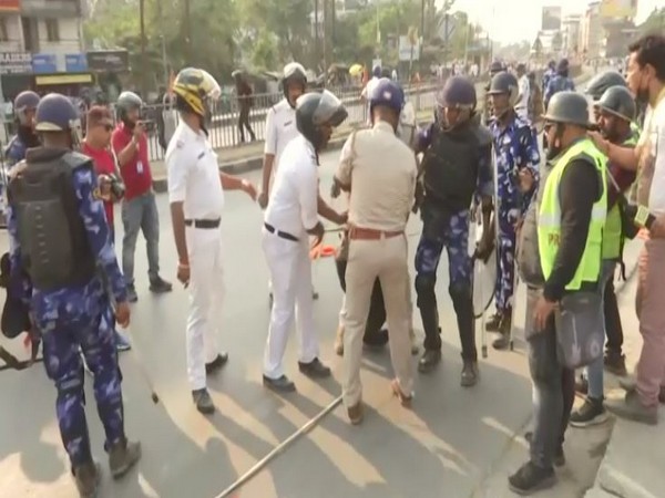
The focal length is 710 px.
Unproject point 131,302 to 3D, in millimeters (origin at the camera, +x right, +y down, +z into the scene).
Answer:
(-1815, 485, 6438)

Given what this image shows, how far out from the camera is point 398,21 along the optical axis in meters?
69.2

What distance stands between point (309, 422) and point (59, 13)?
42.7 meters

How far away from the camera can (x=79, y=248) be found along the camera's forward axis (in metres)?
3.40

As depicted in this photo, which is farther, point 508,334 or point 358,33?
point 358,33

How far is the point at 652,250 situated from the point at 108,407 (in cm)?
306

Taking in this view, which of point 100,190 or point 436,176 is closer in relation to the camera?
point 100,190

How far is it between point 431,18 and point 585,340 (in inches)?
2834

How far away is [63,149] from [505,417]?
9.61 feet

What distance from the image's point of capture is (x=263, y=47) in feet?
179

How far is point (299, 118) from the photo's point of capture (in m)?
4.43

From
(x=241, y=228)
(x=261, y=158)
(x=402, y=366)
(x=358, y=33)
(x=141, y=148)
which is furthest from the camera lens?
(x=358, y=33)

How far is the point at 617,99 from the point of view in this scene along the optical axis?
4.25 metres

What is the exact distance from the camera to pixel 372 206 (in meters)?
3.97

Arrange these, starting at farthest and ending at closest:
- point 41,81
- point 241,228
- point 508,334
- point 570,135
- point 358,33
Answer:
point 358,33
point 41,81
point 241,228
point 508,334
point 570,135

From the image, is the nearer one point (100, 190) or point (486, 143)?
point (100, 190)

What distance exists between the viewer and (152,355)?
5.34 m

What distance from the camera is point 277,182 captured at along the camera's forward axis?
4523 mm

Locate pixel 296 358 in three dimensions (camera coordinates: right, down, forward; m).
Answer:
(-0.27, 0.81, 5.27)

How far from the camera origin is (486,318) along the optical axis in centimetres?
577

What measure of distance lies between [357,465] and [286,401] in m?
0.88

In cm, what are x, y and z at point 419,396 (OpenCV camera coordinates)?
(56, 96, 463)

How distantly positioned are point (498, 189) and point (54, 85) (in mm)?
28406
